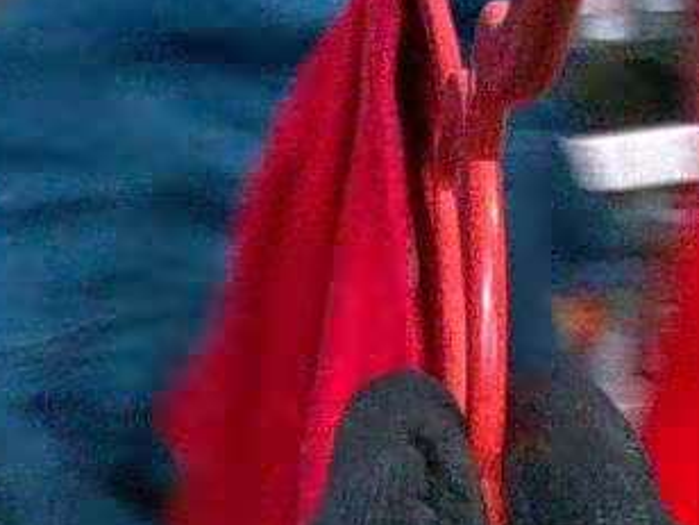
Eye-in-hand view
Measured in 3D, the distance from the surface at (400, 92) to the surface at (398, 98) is 0.2 cm.
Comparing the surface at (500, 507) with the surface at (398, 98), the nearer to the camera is the surface at (500, 507).
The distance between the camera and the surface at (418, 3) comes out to 14.0 cm.
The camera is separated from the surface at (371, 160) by 13.4 cm.
